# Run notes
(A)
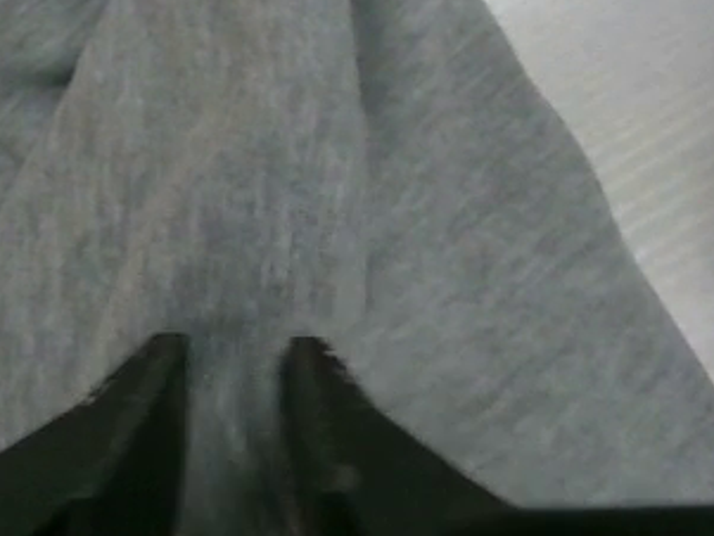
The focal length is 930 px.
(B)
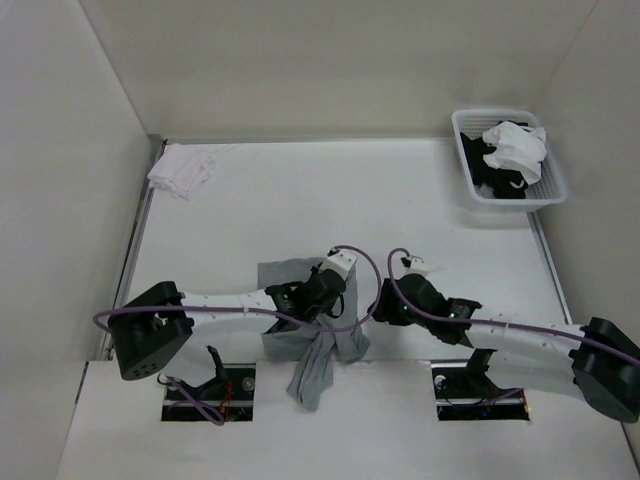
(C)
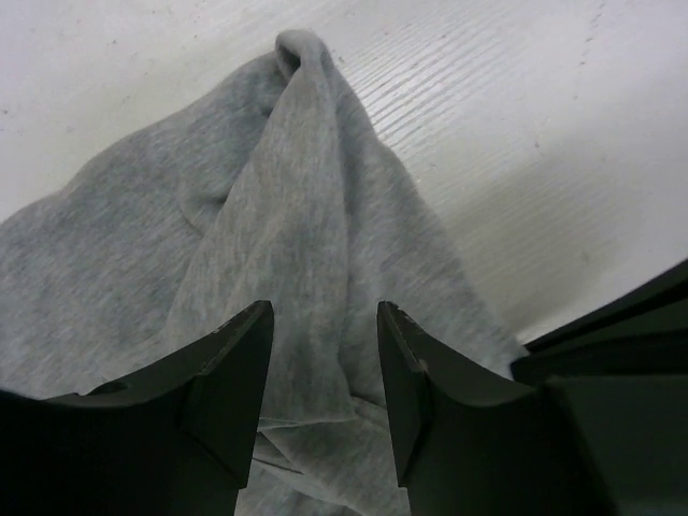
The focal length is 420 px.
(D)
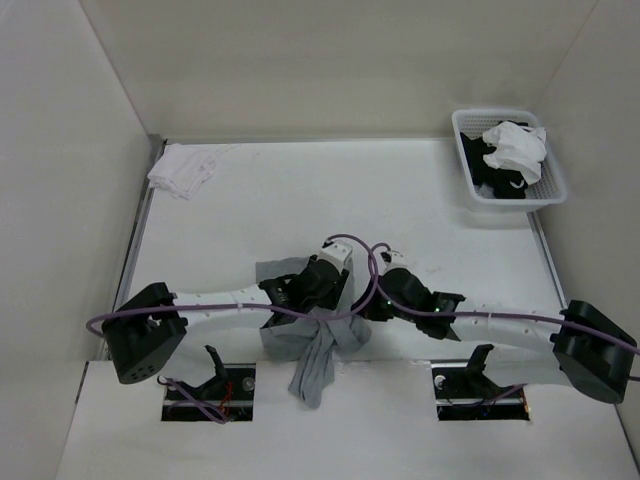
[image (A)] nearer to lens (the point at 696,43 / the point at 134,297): the point at 134,297
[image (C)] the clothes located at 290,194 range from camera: 16.2 cm
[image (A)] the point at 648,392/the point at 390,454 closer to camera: the point at 390,454
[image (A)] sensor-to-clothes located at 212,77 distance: 15.2 cm
